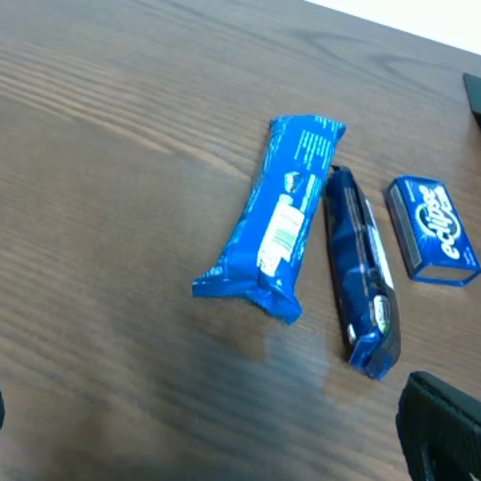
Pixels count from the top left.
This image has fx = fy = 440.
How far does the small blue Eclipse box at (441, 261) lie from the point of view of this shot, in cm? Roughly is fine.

27 centimetres

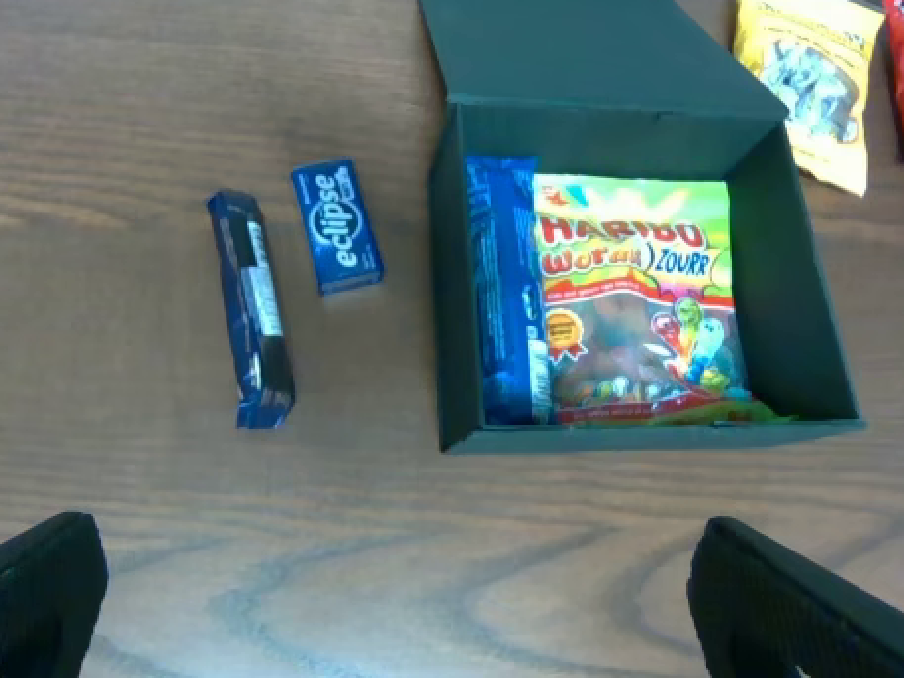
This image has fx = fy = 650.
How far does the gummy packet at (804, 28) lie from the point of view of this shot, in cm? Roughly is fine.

47 centimetres

